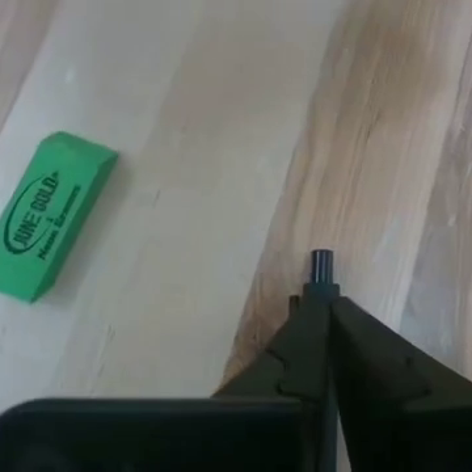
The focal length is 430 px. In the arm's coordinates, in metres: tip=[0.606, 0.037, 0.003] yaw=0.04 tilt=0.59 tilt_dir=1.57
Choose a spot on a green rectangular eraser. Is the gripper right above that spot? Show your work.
Green rectangular eraser: at (43, 213)
Spot straight below the gripper: (323, 313)
Error right in the image ≈ -0.079 m
Error up in the image ≈ 0.027 m
Image right, in the arm's axes = (cos(yaw), sin(yaw)) = (cos(0.04), sin(0.04)) = (0.999, 0.040)
Image up, in the arm's axes = (-sin(yaw), cos(yaw)) = (-0.040, 0.999)
Move = error right × image right + error up × image up = -0.079 × (0.999, 0.040) + 0.027 × (-0.040, 0.999) = (-0.080, 0.024) m
New position = tip + move = (0.606, 0.037) + (-0.080, 0.024) = (0.526, 0.061) m
Distance to move = √((-0.080)² + 0.024²) = 0.084 m
Lined up (within 0.02 m)? 0.084 ≥ 0.02, so no
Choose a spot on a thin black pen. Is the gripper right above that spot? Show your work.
Thin black pen: at (321, 266)
Spot straight below the gripper: (323, 313)
Error right in the image ≈ 0.000 m
Error up in the image ≈ 0.013 m
Image right, in the arm's axes = (cos(yaw), sin(yaw)) = (cos(0.04), sin(0.04)) = (0.999, 0.040)
Image up, in the arm's axes = (-sin(yaw), cos(yaw)) = (-0.040, 0.999)
Move = error right × image right + error up × image up = 0.000 × (0.999, 0.040) + 0.013 × (-0.040, 0.999) = (-0.001, 0.013) m
New position = tip + move = (0.606, 0.037) + (-0.001, 0.013) = (0.605, 0.050) m
Distance to move = √((-0.001)² + 0.013²) = 0.013 m
Lined up (within 0.02 m)? 0.013 < 0.02, so yes
